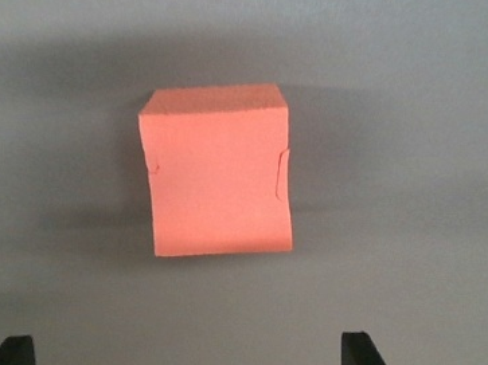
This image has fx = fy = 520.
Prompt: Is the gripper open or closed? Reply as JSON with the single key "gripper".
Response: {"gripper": "open"}

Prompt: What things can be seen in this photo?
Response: An orange-red block, two black gripper tips, a grey surface

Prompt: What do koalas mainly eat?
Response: Eucalyptus leaves

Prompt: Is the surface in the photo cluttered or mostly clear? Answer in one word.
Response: Clear

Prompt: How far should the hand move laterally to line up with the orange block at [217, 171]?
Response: 0.9 cm right to line up with the orange block at [217, 171].

